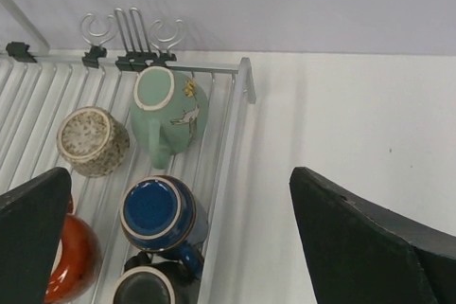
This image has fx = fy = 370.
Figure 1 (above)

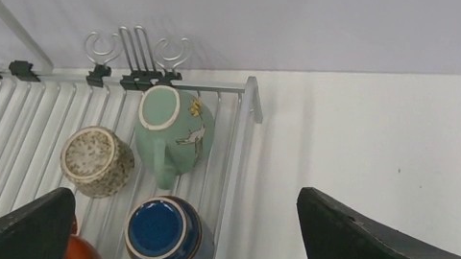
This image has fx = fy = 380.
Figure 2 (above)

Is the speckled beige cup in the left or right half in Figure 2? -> left
